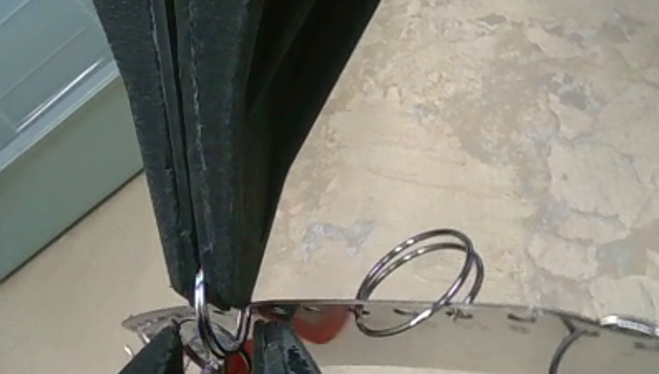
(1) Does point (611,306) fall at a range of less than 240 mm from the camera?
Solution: No.
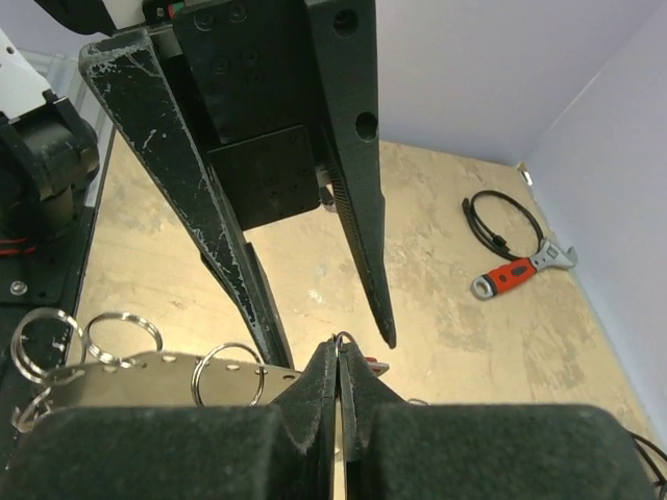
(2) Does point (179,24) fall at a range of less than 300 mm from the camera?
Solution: Yes.
